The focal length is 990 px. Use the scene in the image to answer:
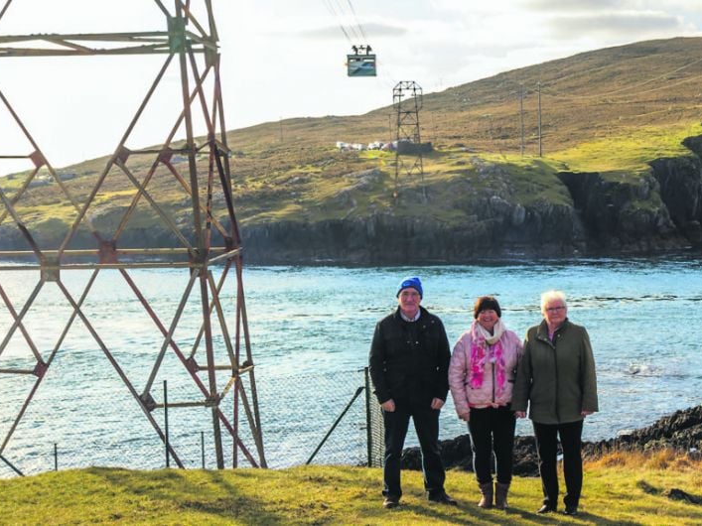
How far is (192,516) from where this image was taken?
11.9 metres

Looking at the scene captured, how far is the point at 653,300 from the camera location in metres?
66.2

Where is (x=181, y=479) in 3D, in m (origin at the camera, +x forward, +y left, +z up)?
(13.99, 2.41, -3.08)

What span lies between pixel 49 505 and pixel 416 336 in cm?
538

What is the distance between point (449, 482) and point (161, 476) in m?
4.12

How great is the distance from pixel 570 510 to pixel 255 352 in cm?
3757

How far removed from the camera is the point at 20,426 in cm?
3445

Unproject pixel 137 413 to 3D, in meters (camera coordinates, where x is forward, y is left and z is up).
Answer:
(36.15, 7.82, -5.51)

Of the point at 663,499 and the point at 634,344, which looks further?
the point at 634,344

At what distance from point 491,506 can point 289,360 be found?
34.4 metres

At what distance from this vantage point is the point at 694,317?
191 feet

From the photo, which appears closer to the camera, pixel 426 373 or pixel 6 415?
pixel 426 373

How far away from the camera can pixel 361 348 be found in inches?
1892

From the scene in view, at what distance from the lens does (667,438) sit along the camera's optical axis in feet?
85.3

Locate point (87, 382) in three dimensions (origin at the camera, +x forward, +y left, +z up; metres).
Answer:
(41.82, 11.15, -5.07)

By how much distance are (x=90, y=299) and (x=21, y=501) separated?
2560 inches

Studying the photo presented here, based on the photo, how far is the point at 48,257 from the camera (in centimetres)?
1979

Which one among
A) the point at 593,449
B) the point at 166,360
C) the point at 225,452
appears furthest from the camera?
the point at 166,360

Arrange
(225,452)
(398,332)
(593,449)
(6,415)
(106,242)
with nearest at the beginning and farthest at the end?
(398,332)
(106,242)
(593,449)
(225,452)
(6,415)

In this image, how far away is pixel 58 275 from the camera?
776 inches

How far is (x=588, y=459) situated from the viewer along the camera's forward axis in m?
21.9

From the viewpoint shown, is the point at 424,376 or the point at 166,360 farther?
the point at 166,360

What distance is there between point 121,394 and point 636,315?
3295 centimetres
